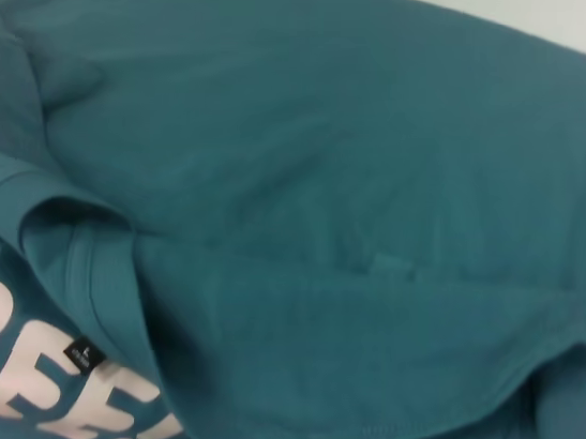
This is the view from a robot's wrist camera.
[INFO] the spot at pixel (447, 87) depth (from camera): 16.5 inches
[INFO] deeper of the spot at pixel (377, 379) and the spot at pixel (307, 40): The spot at pixel (307, 40)
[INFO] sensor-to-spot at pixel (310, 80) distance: 16.9 inches
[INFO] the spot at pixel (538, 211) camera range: 13.9 inches
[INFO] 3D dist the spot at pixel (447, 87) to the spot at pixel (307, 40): 4.2 inches
